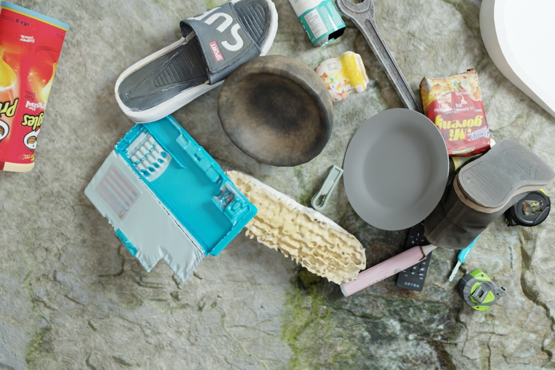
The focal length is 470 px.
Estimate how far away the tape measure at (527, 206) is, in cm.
76.2
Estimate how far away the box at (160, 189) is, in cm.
66.7
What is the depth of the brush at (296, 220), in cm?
72.3
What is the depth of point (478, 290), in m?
0.76
